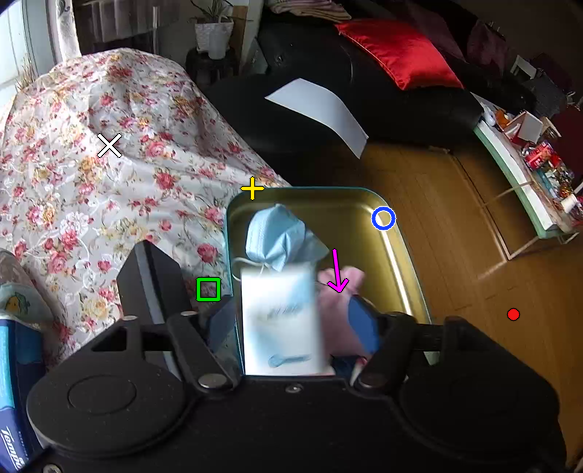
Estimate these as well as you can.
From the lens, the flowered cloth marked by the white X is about 275 mm away.
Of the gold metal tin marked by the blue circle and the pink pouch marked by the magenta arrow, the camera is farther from the gold metal tin.
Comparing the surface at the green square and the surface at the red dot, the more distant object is the surface at the red dot.
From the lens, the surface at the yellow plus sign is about 320 mm away.
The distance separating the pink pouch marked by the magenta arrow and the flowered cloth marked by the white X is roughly 325 mm.
